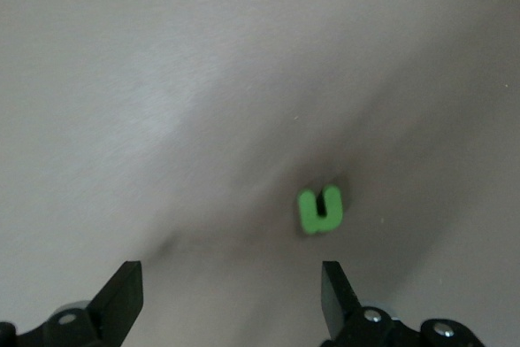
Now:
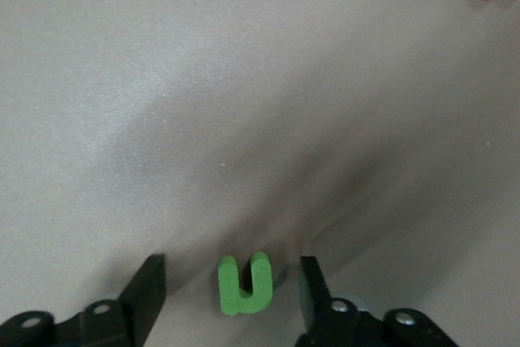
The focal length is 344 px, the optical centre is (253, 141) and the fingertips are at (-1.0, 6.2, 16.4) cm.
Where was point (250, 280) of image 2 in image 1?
[324, 206]
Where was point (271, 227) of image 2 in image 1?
[336, 165]
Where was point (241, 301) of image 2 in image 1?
[319, 222]
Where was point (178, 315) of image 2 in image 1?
[268, 238]
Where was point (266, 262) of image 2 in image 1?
[336, 191]
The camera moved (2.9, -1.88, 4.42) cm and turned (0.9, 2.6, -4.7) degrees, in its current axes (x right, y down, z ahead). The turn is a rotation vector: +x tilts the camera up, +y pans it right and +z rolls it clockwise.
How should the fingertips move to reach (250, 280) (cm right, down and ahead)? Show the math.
In image 1: (324, 206)
Lens distortion: small
Corrected for the turn = (324, 206) rotated by (-0.9, -2.6, 4.7) degrees = (302, 216)
Shift in y = 216 - 280 = -64 px
Pixels from centre = 216 - 141 = 75 px
Depth = (focal length × move down - pixels from centre × move ahead) / shift = (344 × (-1.88) - 75 × 4.42) / (-64) = (-646.72 - 331.5) / (-64) = -978.22 / (-64) = 15.3 cm
Right of the camera = (x - centre x) × depth / focal length = (250 - 253) × 15.3 / 344 = -0.1 cm
Down from the camera = (y - centre y) × depth / focal length = (280 - 141) × 15.3 / 344 = 6.2 cm
From the fingertips = (right, down, depth) - fingertips = (-0.1, 6.2, 15.3) - (-1.0, 6.2, 16.4) = (0.9, 0.0, -1.1) cm
Would closing now pinch that exact spot? yes
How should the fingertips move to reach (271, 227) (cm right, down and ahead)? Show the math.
In image 1: (336, 165)
Lens distortion: small
Corrected for the turn = (336, 165) rotated by (-0.9, -2.6, 4.7) degrees = (317, 176)
Shift in y = 176 - 227 = -51 px
Pixels from centre = 176 - 141 = 35 px
Depth = (focal length × move down - pixels from centre × move ahead) / shift = (344 × (-1.88) - 35 × 4.42) / (-51) = (-646.72 - 154.7) / (-51) = -801.42 / (-51) = 15.7 cm
Right of the camera = (x - centre x) × depth / focal length = (271 - 253) × 15.7 / 344 = 0.8 cm
Down from the camera = (y - centre y) × depth / focal length = (227 - 141) × 15.7 / 344 = 3.9 cm
From the fingertips = (right, down, depth) - fingertips = (0.8, 3.9, 15.7) - (-1.0, 6.2, 16.4) = (1.8, -2.3, -0.7) cm
Would closing now pinch that exact spot? no
